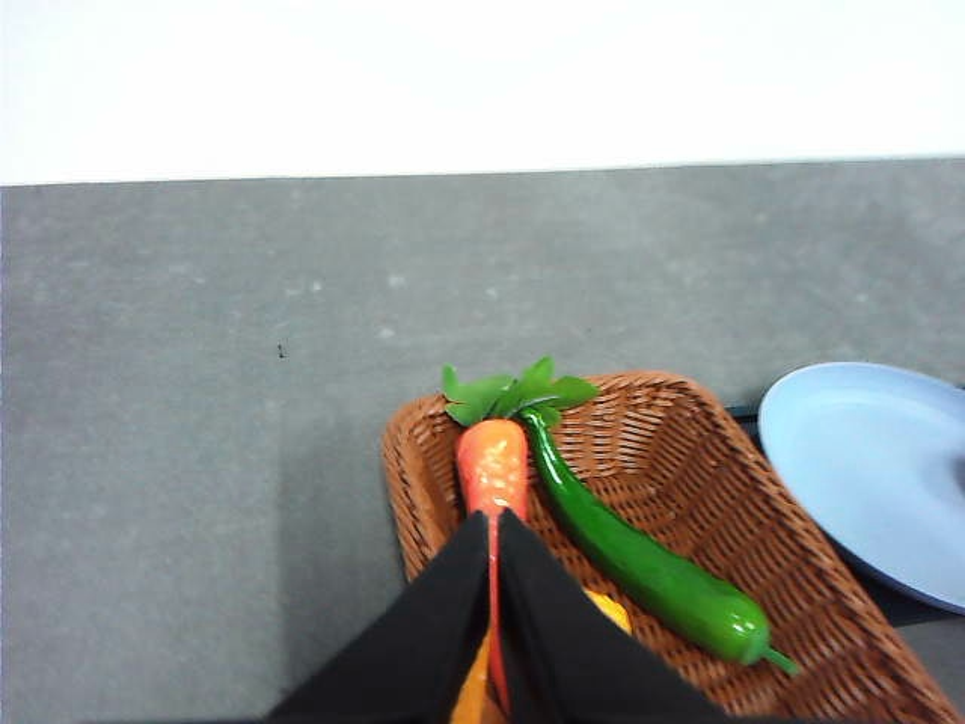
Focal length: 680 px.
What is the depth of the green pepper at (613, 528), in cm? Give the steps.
Real size: about 14.5 cm
Edge pixels: (532, 456), (758, 658)
Apparent size = sqrt((758 - 532)^2 + (658 - 456)^2) = 303 px
Depth = focal length * real size / apparent size = 680 * 14.5 / 303 = 32.5 cm
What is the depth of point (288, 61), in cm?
64.3
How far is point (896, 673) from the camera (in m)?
0.285
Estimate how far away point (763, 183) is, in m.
0.815
